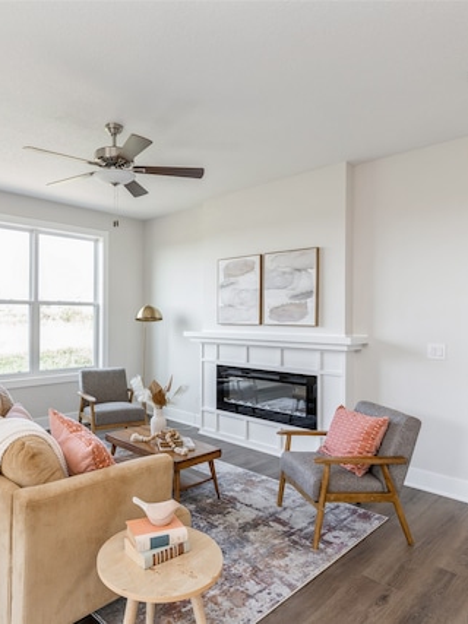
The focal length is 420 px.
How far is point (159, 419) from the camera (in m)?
3.404
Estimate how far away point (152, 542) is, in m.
1.591
